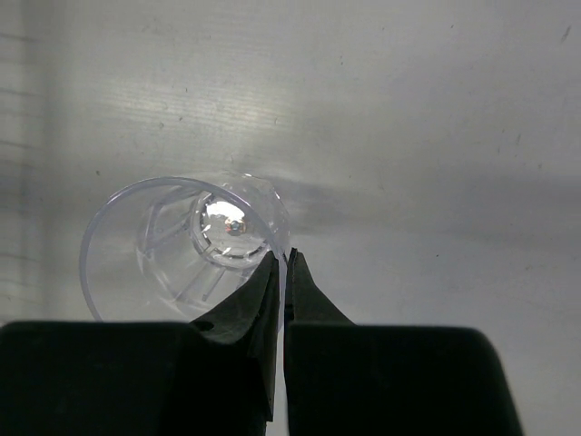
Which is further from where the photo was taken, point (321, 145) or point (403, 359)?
point (321, 145)

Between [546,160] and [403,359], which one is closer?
[403,359]

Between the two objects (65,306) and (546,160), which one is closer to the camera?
(546,160)

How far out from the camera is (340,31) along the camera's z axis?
9.27 inches

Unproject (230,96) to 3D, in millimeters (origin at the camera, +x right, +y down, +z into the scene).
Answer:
(-48, -84, 251)

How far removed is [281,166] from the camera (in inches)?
10.05

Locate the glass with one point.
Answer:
(182,240)

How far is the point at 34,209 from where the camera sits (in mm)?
285

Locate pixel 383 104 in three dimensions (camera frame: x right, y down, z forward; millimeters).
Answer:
(58, -76, 240)

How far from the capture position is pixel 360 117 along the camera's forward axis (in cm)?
24.3

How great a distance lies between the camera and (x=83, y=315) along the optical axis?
29.7 centimetres

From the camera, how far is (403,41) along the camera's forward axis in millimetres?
232

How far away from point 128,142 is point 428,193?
0.222m

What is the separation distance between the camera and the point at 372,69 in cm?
23.7

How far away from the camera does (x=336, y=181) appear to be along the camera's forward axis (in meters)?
0.253

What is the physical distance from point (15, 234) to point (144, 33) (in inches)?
7.68

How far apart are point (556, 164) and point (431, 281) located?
0.369 ft

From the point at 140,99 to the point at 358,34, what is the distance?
0.161 meters
